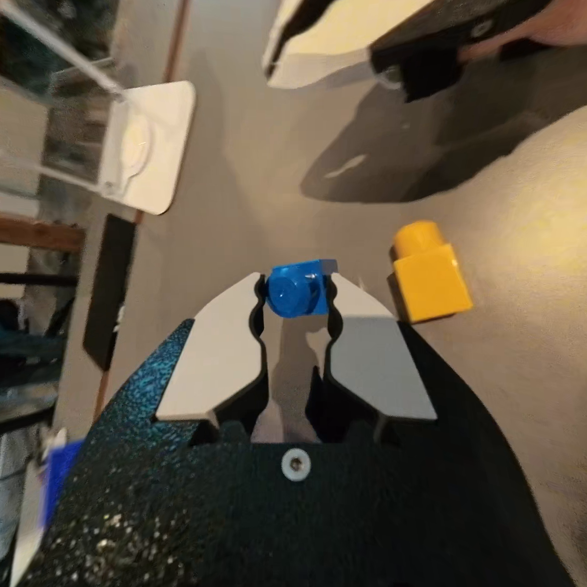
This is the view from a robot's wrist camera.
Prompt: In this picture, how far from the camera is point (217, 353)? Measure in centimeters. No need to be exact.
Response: Point (217, 353) sits about 8 cm away.

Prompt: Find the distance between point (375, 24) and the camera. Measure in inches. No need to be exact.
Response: Around 4 in.

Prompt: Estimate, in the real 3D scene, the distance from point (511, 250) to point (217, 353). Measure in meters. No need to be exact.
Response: Straight line: 0.18 m.

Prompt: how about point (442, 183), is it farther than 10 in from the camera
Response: No

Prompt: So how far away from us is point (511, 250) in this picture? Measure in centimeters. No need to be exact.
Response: About 15 cm from the camera.

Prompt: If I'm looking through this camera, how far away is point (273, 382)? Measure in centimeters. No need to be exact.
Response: Close to 24 cm.

